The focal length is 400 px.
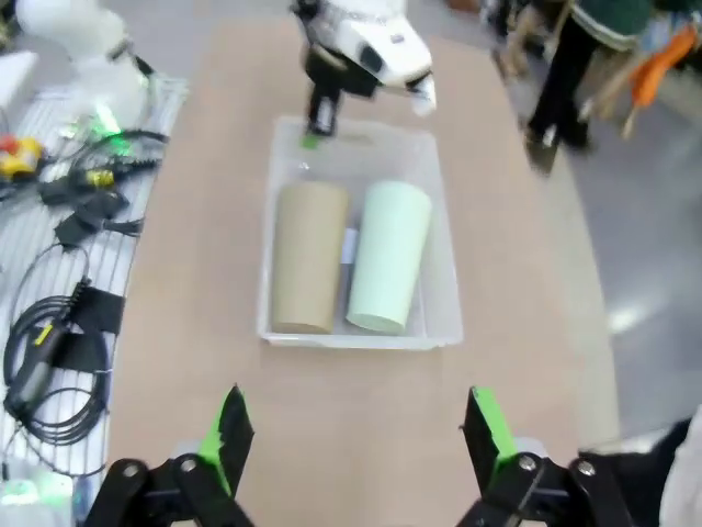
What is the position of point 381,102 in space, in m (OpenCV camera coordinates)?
(0.047, -0.290, 0.616)

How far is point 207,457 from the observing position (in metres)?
0.092

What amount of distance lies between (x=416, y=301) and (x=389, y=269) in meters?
0.088

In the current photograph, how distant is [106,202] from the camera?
596 mm

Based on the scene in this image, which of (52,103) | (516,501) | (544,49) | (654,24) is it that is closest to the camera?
(516,501)

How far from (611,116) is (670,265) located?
111.7cm

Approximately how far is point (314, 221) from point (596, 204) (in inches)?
77.64

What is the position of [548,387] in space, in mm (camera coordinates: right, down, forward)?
(262, 144, 476)

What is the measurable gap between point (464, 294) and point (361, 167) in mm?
227

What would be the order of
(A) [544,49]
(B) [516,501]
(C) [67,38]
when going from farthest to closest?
1. (A) [544,49]
2. (C) [67,38]
3. (B) [516,501]

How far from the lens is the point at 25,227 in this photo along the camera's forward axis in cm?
56.6

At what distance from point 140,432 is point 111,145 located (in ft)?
1.758

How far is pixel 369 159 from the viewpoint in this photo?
55.8cm

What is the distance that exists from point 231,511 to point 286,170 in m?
0.505

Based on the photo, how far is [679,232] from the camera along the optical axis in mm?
1933

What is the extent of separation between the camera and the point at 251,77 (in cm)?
59.3

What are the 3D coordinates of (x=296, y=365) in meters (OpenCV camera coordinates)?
(-0.062, 0.096, 0.436)

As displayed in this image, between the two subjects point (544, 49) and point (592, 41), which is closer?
point (592, 41)

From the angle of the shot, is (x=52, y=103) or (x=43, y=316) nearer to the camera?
(x=43, y=316)

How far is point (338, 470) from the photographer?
0.398m

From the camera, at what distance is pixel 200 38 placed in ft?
5.884

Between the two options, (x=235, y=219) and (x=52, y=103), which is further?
(x=52, y=103)

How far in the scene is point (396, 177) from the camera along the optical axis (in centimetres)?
55.8
